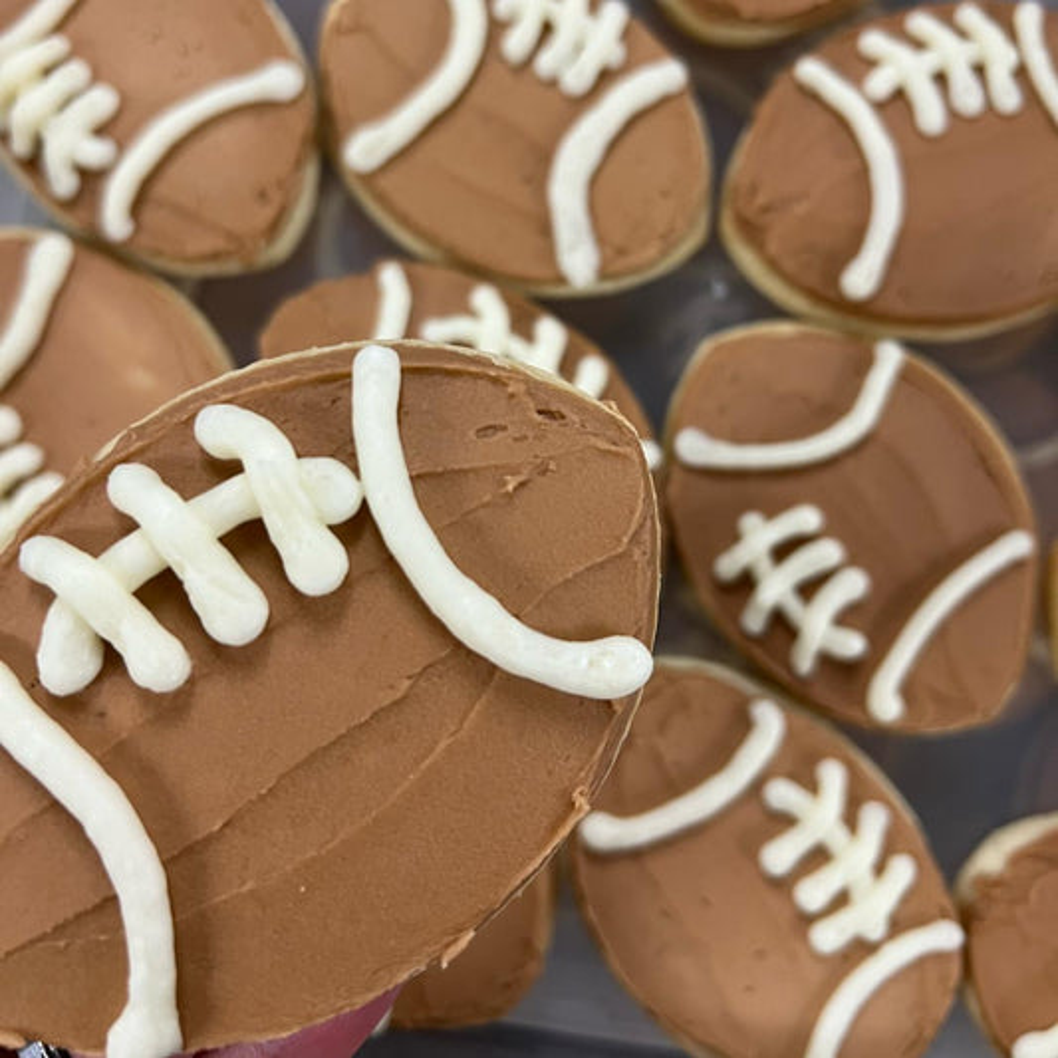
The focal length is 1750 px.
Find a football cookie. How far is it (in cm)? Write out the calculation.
Pixel: (852, 527)
Edge pixels: (709, 340), (995, 713)
Apparent span = √((995 − 709)² + (713 − 340)²) = 470 px
Physical span ≈ 8.8 cm
Distance from the camera = focal length × physical span / apparent span = 1750 × 8.8 / 470 = 32.8 cm
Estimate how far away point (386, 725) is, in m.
0.219
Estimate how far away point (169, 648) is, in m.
0.213
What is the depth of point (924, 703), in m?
0.326
